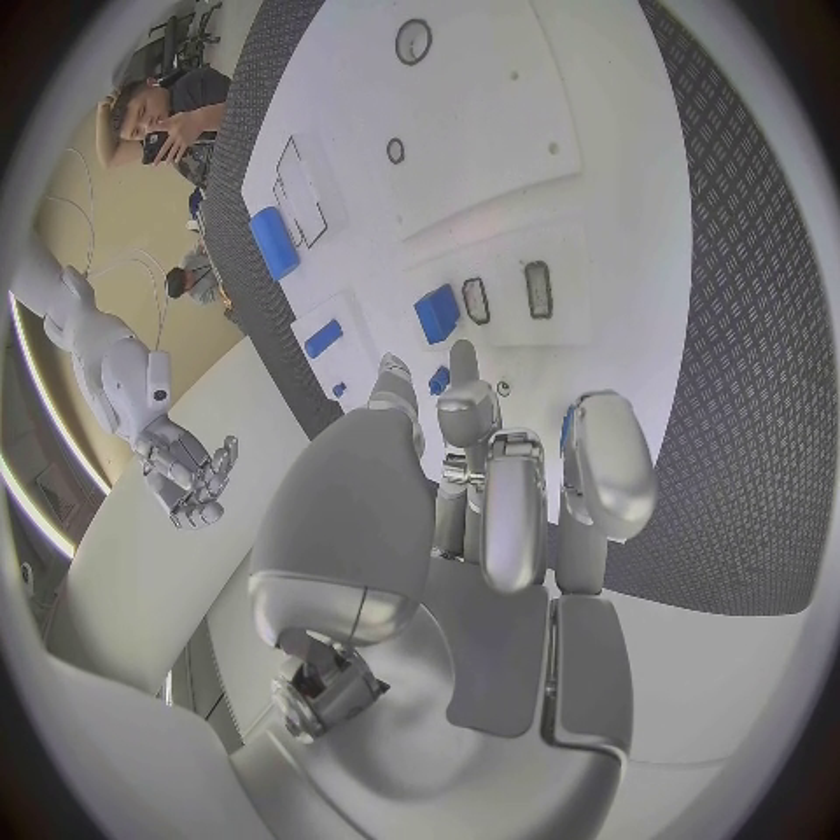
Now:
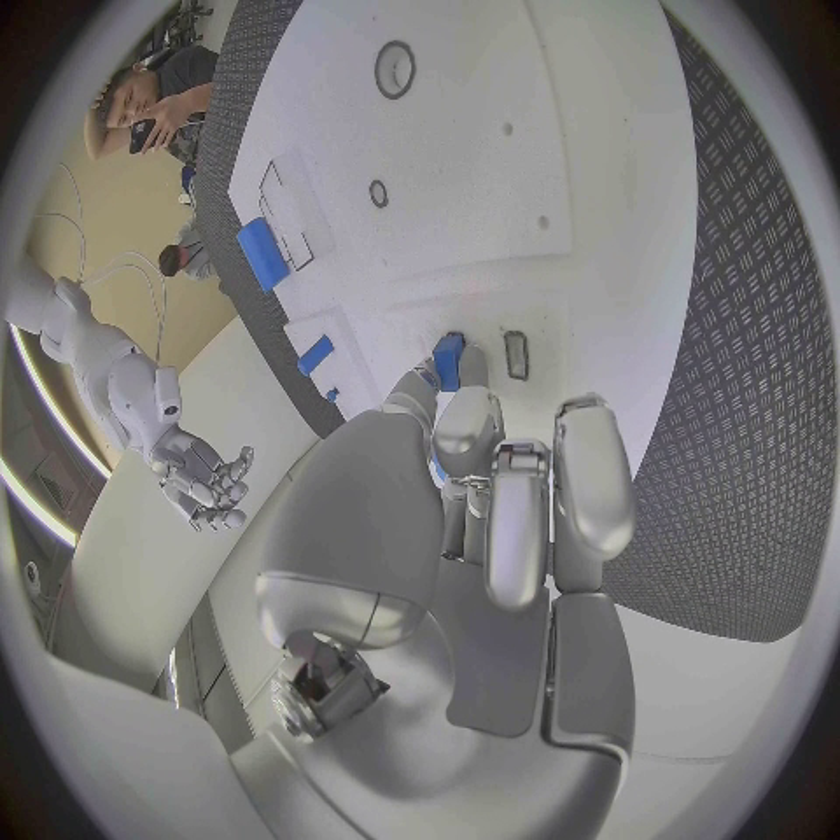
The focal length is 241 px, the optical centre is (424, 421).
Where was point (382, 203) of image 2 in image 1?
[399, 160]
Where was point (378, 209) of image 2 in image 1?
[395, 165]
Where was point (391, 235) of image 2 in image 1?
[407, 190]
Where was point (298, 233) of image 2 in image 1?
[313, 205]
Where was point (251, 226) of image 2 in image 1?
[263, 213]
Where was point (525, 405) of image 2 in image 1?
[549, 352]
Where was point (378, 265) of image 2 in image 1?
[393, 226]
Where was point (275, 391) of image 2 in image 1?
[279, 415]
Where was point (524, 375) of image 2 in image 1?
[547, 312]
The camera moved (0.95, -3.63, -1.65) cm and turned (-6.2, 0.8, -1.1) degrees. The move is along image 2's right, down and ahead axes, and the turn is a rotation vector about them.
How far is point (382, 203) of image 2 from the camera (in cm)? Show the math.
Match in image 1: (399, 160)
Lens distortion: too large to triangulate
Estimated depth ≈ 11.0 cm
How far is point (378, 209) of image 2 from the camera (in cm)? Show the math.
Match in image 1: (395, 165)
Lens distortion: too large to triangulate
Estimated depth ≈ 11.4 cm
